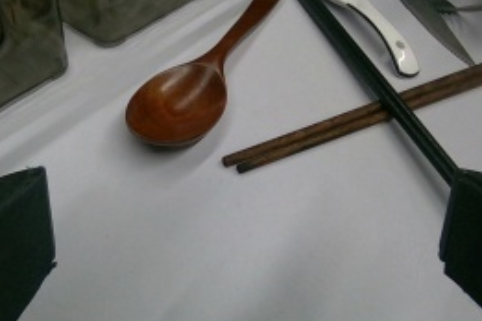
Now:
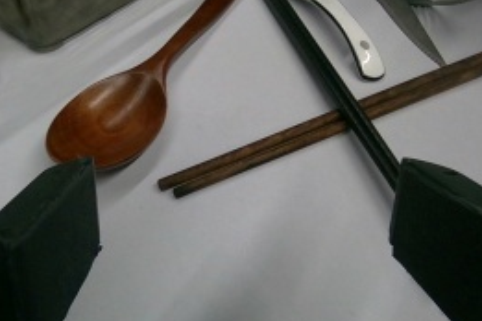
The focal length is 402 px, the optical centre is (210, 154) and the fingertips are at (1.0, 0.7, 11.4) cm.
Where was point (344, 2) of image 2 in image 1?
[378, 8]
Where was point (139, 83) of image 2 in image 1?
[201, 73]
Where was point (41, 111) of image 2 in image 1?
[112, 96]
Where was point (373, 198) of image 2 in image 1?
[418, 179]
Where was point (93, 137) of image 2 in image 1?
[162, 118]
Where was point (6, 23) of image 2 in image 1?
[76, 20]
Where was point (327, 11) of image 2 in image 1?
[364, 15]
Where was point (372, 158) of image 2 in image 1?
[418, 146]
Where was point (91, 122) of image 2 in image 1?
[159, 106]
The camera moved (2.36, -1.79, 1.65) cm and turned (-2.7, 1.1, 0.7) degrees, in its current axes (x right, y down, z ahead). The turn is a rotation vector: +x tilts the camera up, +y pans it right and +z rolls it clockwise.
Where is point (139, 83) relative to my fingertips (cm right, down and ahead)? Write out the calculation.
Match in image 1: (201, 73)
Lens distortion: small
With the camera's turn undone = (201, 73) rotated by (2.7, -1.1, -0.7) degrees = (192, 53)
Disparity in x = 192 - 139 = 53 px
Pixels from centre = 192 - 210 = -18 px
Depth = (focal length * move right - pixels from centre * move ahead) / disparity = (402 * 2.36 - (-18) * 1.65) / 53 = (948.72 - (-29.7)) / 53 = 978.42 / 53 = 18.5 cm
Right of the camera = (x - centre x) * depth / focal length = (139 - 210) * 18.5 / 402 = -3.3 cm
Down from the camera = (y - centre y) * depth / focal length = (83 - 154) * 18.5 / 402 = -3.3 cm
Offset = (right, down, depth) - fingertips = (-3.3, -3.3, 18.5) - (1.0, 0.7, 11.4) = (-4.3, -4.0, 7.1) cm
Would the fingertips close on that exact spot? no
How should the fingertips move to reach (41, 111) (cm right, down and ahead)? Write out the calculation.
Match in image 1: (112, 96)
Lens distortion: small
With the camera's turn undone = (112, 96) rotated by (2.7, -1.1, -0.7) degrees = (102, 77)
Disparity in x = 102 - 41 = 61 px
Pixels from centre = 102 - 210 = -108 px
Depth = (focal length * move right - pixels from centre * move ahead) / disparity = (402 * 2.36 - (-108) * 1.65) / 61 = (948.72 - (-178.2)) / 61 = 1126.92 / 61 = 18.5 cm
Right of the camera = (x - centre x) * depth / focal length = (41 - 210) * 18.5 / 402 = -7.8 cm
Down from the camera = (y - centre y) * depth / focal length = (111 - 154) * 18.5 / 402 = -2.0 cm
Offset = (right, down, depth) - fingertips = (-7.8, -2.0, 18.5) - (1.0, 0.7, 11.4) = (-8.8, -2.7, 7.1) cm
Would the fingertips close on that exact spot? no
